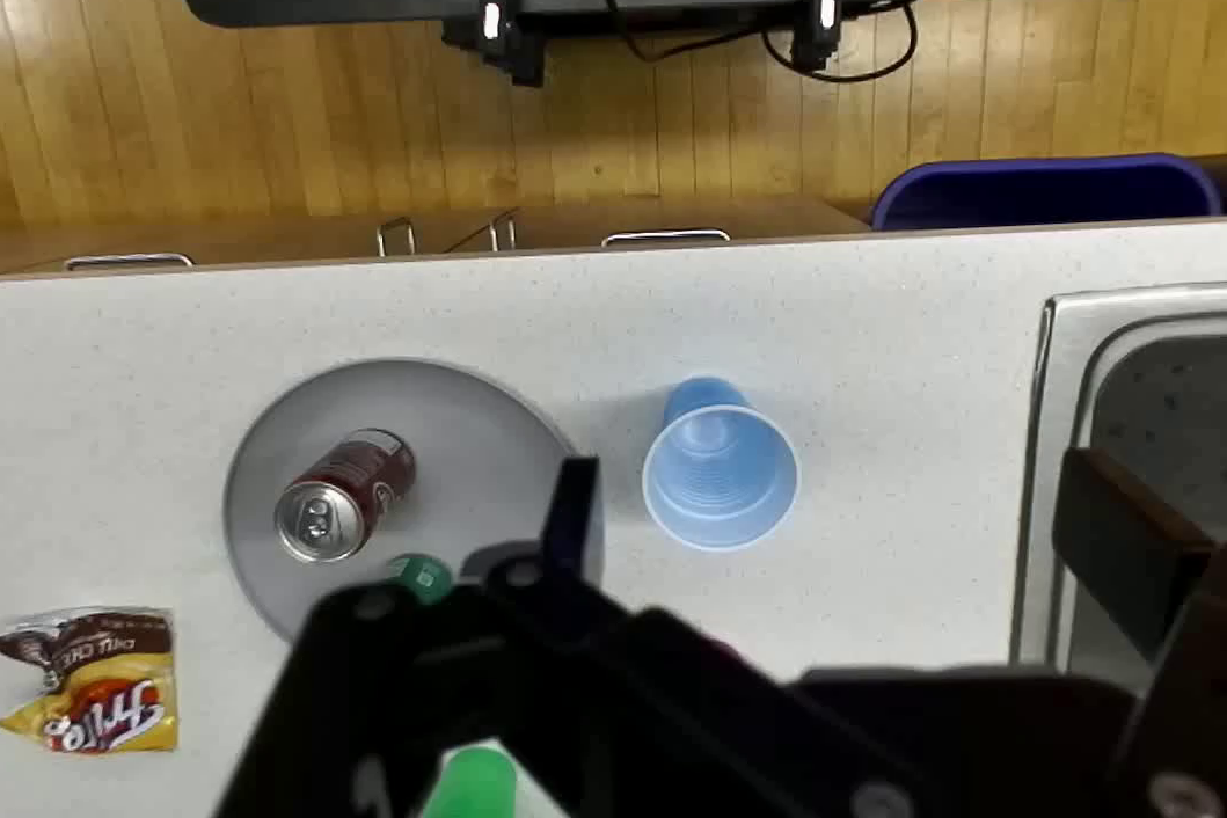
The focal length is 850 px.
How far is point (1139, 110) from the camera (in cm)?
137.4
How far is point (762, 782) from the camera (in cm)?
7.2
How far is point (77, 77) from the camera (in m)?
1.325
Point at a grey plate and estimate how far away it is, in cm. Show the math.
Location: (491, 448)
Edge pixels: (228, 536), (538, 416)
Size in the image = sqrt((538 - 228)**2 + (536 - 416)**2) = 332 px
Physical size ~ 24.3 cm
Distance from the camera = focal length * physical size / size in the image = 850 * 24.3 / 332 = 62.2 cm
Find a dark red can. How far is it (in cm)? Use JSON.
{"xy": [336, 501], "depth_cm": 50.0}
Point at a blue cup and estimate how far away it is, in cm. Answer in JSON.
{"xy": [723, 460], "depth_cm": 59.2}
